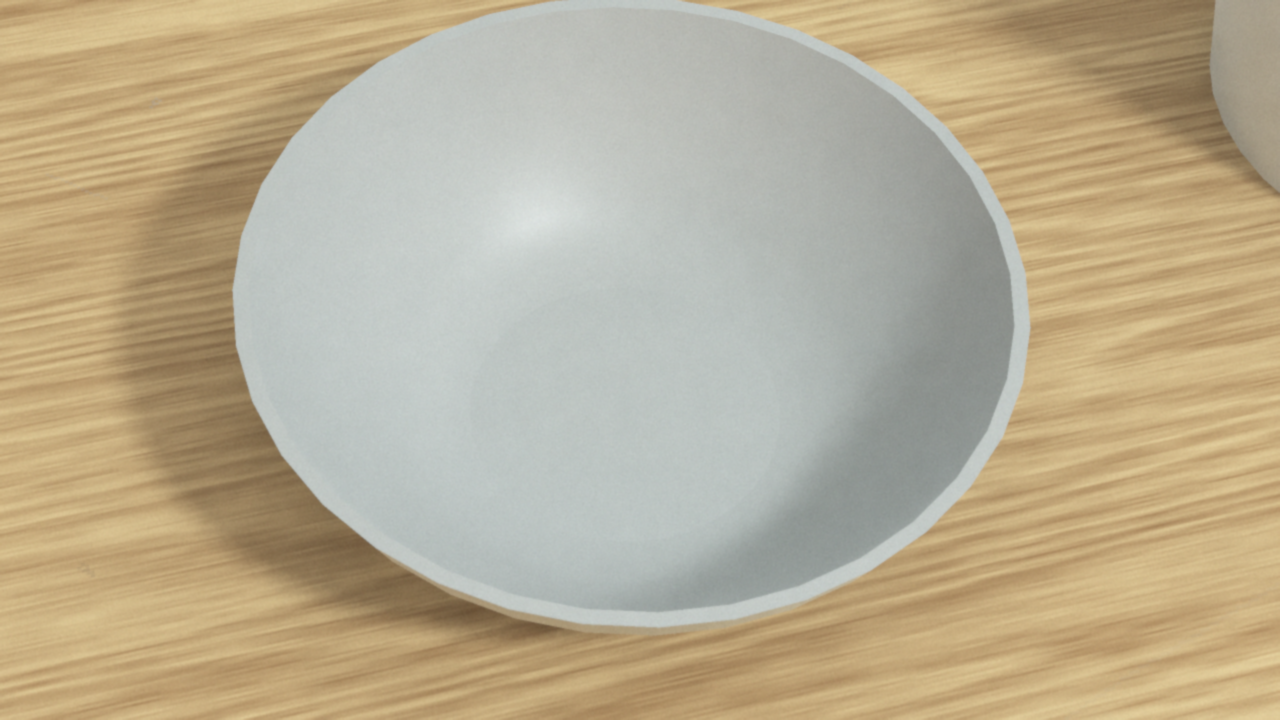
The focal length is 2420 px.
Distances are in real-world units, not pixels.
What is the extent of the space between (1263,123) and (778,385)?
0.128m

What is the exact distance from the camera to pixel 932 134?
1.608 ft

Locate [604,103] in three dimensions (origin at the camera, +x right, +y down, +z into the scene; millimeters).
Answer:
(-8, -55, 516)

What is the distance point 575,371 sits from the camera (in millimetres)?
503

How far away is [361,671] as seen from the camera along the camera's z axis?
46.3cm

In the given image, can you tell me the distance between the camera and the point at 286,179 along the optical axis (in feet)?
1.562

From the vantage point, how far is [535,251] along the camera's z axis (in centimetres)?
51.8

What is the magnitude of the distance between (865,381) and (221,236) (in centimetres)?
14.4

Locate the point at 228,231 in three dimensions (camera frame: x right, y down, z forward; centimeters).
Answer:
(-9.0, -2.8, 52.6)

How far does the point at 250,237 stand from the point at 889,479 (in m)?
0.132

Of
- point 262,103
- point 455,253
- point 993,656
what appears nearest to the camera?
point 993,656

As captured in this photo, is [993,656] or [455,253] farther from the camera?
[455,253]

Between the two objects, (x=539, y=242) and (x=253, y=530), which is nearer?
(x=253, y=530)

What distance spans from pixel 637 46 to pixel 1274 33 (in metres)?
0.135

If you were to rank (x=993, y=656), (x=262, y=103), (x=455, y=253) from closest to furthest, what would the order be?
(x=993, y=656) < (x=455, y=253) < (x=262, y=103)

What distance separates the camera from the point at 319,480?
1.421 ft

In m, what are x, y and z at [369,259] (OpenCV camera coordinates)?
(-0.056, -0.021, 0.496)

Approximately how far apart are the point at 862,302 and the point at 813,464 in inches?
1.46

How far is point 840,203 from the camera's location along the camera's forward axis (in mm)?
508

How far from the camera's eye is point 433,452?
1.601ft

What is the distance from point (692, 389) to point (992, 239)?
70mm

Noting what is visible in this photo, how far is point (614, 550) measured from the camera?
0.477 meters
